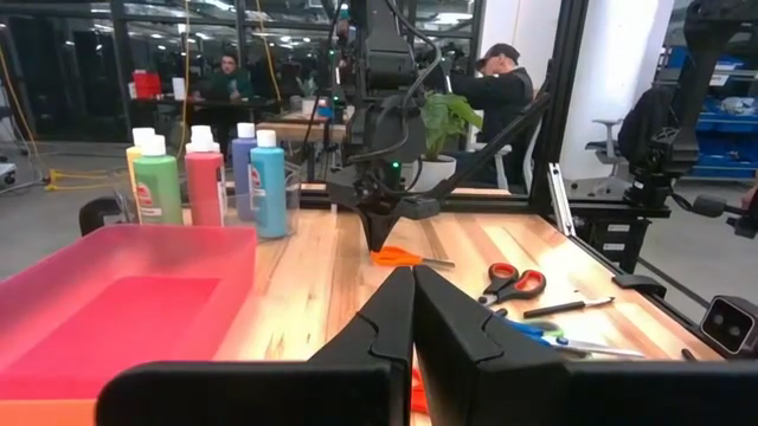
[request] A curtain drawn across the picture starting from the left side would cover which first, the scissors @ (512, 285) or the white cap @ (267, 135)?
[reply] The white cap.
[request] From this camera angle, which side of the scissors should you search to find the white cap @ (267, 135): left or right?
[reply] Left.
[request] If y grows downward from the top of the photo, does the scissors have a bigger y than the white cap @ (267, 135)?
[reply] Yes.
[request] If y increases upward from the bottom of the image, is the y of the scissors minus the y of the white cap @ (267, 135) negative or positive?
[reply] Negative.
